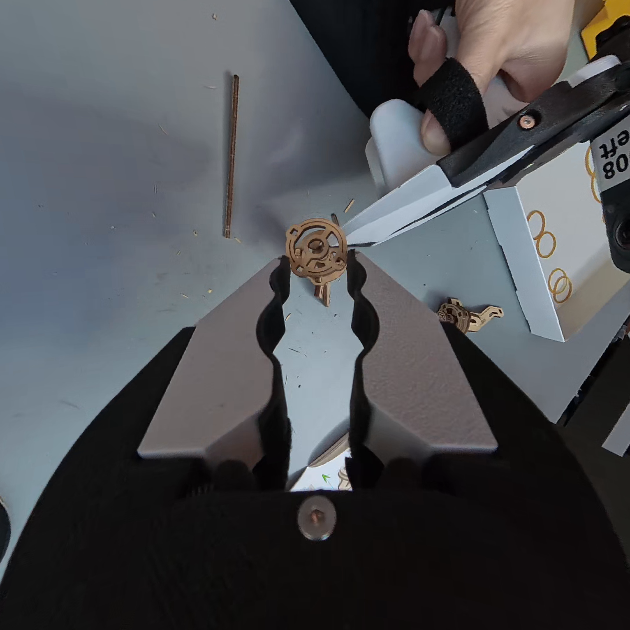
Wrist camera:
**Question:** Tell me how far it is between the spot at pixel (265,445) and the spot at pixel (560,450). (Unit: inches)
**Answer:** 2.3 in

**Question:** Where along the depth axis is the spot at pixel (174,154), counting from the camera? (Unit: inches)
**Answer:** 7.5 in

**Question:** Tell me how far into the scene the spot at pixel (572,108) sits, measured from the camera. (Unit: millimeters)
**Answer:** 125 mm

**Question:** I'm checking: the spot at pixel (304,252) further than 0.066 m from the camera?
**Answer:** yes

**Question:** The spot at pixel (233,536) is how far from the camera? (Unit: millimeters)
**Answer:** 52 mm

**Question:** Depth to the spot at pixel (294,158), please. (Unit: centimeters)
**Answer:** 21.5 cm

